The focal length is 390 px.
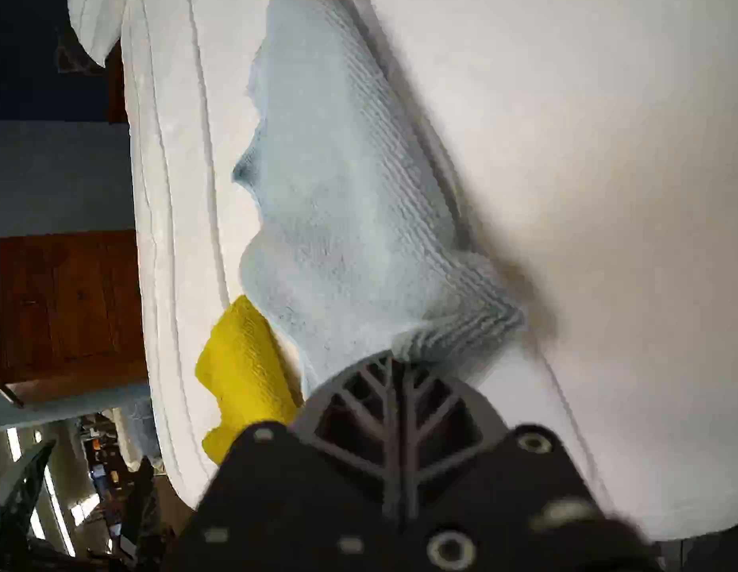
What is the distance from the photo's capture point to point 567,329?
106 millimetres

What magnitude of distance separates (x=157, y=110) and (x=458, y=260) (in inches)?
27.69

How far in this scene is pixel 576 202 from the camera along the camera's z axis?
100mm

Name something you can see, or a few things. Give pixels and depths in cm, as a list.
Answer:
- blue towel [349,197]: 15.9 cm

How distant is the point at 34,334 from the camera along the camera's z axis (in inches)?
53.09

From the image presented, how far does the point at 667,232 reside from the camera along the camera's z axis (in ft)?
0.27

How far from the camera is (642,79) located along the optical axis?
0.08 meters

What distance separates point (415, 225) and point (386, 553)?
100 millimetres

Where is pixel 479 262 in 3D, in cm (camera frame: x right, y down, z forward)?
(3.5, -0.7, 12.2)

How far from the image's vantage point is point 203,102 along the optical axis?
1.324ft

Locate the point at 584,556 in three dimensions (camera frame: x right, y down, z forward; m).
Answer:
(0.029, 0.037, 0.046)

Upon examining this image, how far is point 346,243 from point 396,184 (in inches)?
1.47

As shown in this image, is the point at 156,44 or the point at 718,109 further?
the point at 156,44

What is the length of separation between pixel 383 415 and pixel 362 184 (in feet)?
0.29

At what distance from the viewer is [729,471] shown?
0.08 m

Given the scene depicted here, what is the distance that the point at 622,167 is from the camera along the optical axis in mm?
89

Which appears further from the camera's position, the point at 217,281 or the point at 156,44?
the point at 156,44

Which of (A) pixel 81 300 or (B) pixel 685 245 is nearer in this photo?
(B) pixel 685 245
